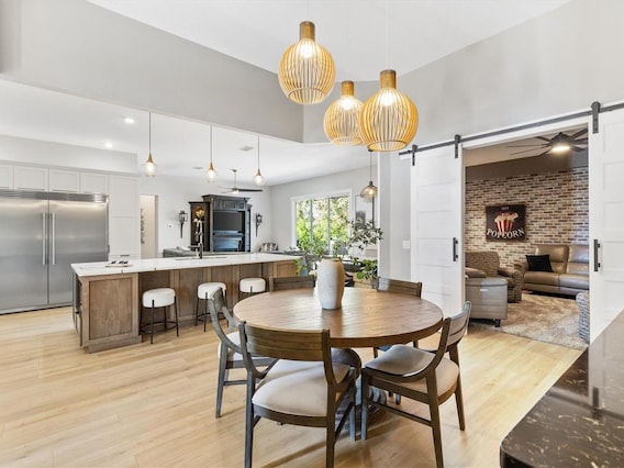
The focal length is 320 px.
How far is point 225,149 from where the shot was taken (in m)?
6.21

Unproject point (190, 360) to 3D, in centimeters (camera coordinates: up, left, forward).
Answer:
(-126, 120, 320)

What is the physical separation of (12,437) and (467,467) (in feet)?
8.91

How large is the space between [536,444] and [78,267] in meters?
4.64

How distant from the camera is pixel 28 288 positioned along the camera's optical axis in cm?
522

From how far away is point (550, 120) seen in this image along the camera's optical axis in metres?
3.02

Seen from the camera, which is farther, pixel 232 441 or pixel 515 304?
pixel 515 304

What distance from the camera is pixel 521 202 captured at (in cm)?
720

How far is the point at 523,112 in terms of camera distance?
127 inches

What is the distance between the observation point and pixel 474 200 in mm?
8010

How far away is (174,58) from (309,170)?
4.92 metres

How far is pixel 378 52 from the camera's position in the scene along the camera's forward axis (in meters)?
3.64

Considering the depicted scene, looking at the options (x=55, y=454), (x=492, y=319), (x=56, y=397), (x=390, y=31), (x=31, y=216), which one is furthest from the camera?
(x=31, y=216)

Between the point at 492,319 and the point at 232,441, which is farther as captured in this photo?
the point at 492,319

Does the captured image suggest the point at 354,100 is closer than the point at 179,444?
No

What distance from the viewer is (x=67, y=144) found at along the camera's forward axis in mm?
5659

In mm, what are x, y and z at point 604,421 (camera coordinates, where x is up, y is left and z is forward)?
(-300, -469, 512)

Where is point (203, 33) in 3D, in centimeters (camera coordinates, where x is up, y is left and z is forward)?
(207, 112, 333)

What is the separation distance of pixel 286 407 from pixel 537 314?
4.76m

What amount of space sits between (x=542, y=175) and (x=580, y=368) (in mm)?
7762

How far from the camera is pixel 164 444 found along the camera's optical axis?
1.94 metres

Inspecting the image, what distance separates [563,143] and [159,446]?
502cm

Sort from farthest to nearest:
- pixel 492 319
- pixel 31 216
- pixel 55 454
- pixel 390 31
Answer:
pixel 31 216 > pixel 492 319 > pixel 390 31 > pixel 55 454
